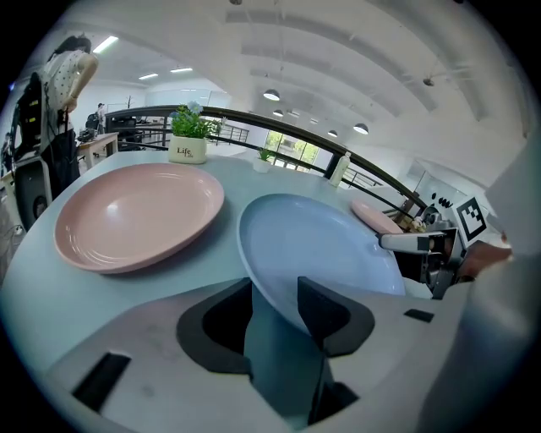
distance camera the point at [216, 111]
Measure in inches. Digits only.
30.5
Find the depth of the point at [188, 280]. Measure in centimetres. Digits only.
9.8
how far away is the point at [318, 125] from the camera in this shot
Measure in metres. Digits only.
5.542
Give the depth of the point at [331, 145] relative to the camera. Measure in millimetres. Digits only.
844
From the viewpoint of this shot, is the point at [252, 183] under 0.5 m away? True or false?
True.
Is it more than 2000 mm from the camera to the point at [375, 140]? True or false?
True.
